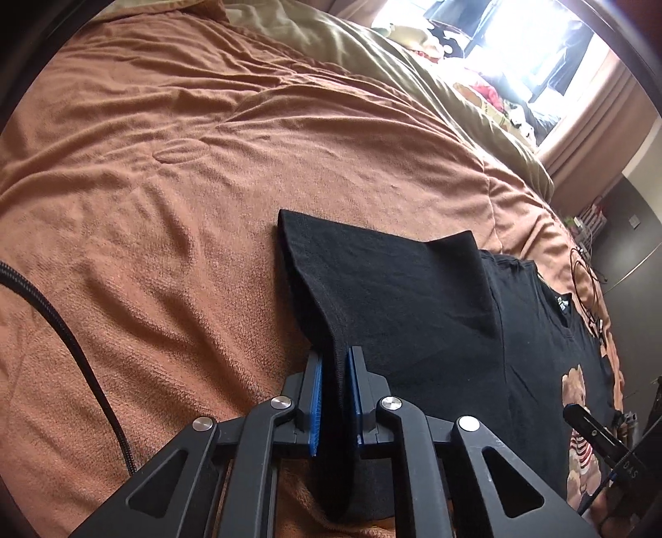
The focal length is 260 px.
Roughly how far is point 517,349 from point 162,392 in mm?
261

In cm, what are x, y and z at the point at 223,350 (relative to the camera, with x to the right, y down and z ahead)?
(-4.8, 2.7, 10.3)

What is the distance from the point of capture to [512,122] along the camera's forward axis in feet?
3.046

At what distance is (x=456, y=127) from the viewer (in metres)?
0.541

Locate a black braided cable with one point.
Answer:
(62, 331)

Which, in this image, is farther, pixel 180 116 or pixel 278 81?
pixel 278 81

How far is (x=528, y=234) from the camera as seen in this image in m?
0.344

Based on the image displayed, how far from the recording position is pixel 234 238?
0.470 ft

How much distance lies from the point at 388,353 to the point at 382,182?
0.189 m

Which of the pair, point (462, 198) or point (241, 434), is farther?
point (462, 198)

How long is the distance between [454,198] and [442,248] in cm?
14.0

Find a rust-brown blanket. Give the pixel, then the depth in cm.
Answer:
[123,248], 10.8 cm

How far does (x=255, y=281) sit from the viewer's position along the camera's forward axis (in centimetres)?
13.4

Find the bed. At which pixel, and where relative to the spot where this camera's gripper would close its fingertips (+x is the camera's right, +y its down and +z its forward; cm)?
(145,186), offset (-13.4, -10.8, 0.5)

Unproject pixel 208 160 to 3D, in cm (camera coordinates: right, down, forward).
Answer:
(-10.2, -10.5, 17.2)

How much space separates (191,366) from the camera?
0.313ft

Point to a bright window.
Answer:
(516,49)

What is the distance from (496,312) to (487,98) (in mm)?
1432

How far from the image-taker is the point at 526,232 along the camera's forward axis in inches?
13.39

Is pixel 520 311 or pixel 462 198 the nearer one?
pixel 520 311

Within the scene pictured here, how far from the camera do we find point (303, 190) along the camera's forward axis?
19.4cm
